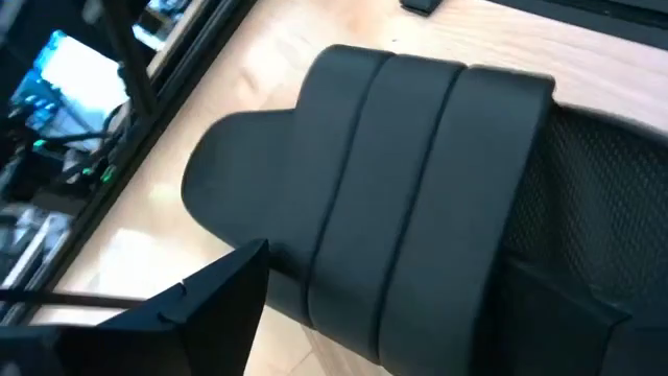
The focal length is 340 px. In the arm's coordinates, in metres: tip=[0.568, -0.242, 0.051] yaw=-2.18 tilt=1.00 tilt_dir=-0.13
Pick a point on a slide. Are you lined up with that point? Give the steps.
Slide: pixel (419, 188)
Spot straight below the gripper: (368, 250)
Offset right in the image ~ 0.026 m
Offset up in the image ~ 0.006 m
Image right, in the arm's axes = (cos(yaw), sin(yaw)) = (cos(-2.18), sin(-2.18)) = (-0.572, -0.820)
Image up, in the arm's axes = (-sin(yaw), cos(yaw)) = (0.820, -0.572)
Move = offset right * image right + offset up * image up = 0.026 * (-0.572, -0.820) + 0.006 * (0.820, -0.572) = (-0.010, -0.025) m
New position = tip + move = (0.568, -0.242) + (-0.010, -0.025) = (0.558, -0.267) m
Distance to move = sqrt((-0.010)**2 + (-0.025)**2) = 0.027 m
Lined up (within 0.02 m)? 0.027 >= 0.02, so no
